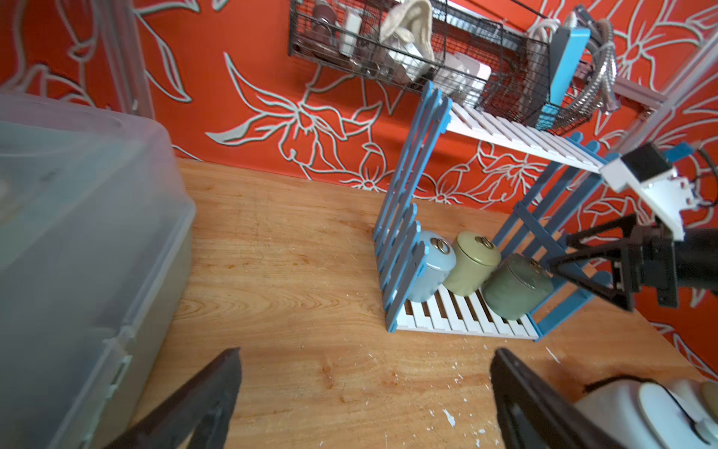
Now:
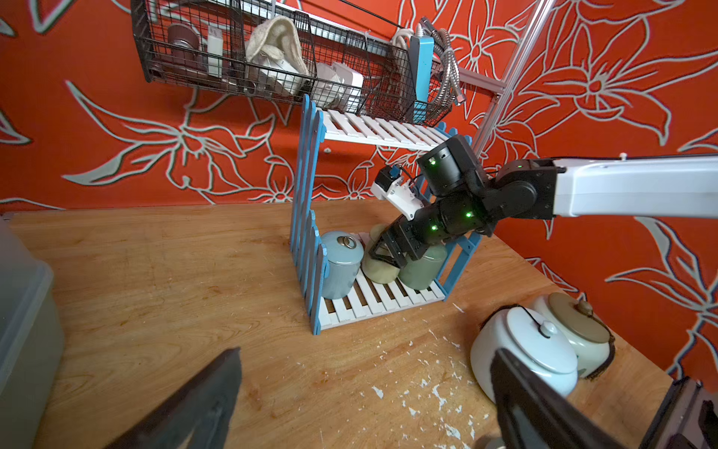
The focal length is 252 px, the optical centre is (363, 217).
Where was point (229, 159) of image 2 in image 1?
[332, 140]
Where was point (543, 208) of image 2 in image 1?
moved
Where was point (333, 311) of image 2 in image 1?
[411, 313]
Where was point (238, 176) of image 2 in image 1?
[336, 157]
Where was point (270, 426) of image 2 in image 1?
[338, 408]
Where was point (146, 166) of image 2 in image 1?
[265, 135]
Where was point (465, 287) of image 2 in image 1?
[564, 333]
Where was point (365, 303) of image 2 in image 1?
[444, 316]
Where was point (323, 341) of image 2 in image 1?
[396, 341]
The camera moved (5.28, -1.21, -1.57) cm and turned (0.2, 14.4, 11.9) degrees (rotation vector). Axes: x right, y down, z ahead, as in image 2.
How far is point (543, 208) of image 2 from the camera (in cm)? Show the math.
Match in image 1: it moved, so can't triangulate
Depth by eye ~ 29.3 cm
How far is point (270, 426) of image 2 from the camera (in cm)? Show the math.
Match in image 1: (338, 408)
Lens distortion: small, but non-square pixels can throw off triangulation
Depth by eye ~ 29.9 cm
